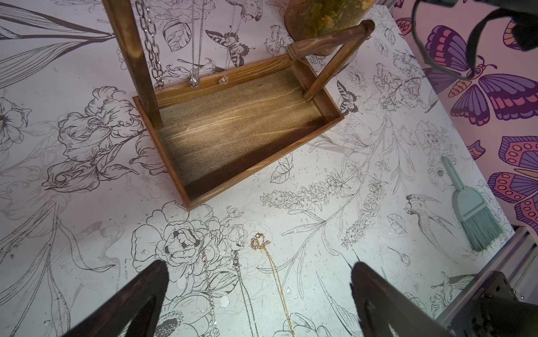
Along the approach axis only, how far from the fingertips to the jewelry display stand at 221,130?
About 0.226 m

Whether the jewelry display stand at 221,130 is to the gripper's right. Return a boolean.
False

